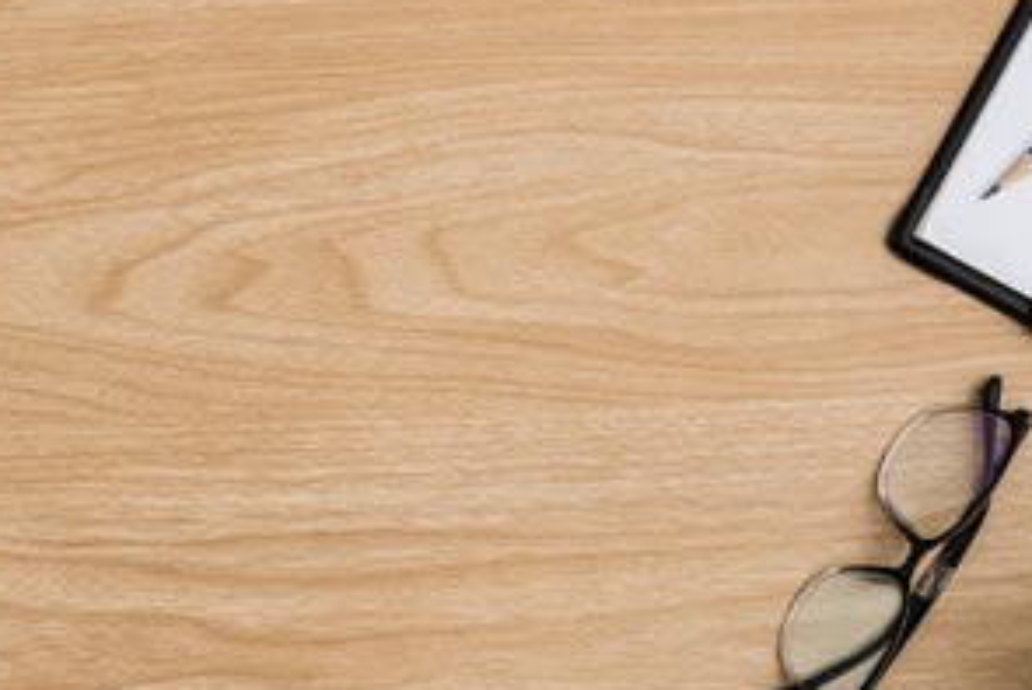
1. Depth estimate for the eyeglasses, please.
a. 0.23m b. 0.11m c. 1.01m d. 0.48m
c.
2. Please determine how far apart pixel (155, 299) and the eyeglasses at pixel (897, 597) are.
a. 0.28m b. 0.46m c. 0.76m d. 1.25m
a.
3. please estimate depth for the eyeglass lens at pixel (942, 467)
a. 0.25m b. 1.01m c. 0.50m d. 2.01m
b.
